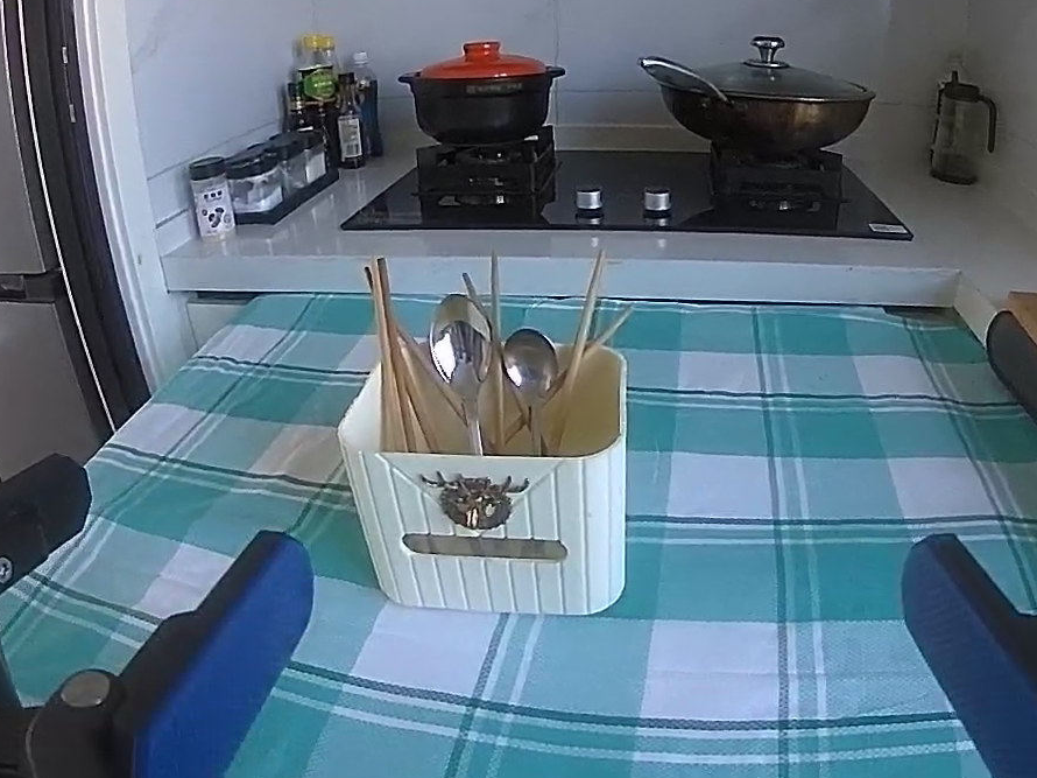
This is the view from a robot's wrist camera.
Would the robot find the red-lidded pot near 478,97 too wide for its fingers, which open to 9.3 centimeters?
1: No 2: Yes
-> 2: Yes
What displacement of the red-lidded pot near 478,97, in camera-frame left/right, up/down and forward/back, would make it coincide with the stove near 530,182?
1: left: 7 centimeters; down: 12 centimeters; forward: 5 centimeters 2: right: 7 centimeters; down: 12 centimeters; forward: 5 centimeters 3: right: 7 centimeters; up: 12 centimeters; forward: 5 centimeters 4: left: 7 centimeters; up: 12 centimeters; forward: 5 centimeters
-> 2: right: 7 centimeters; down: 12 centimeters; forward: 5 centimeters
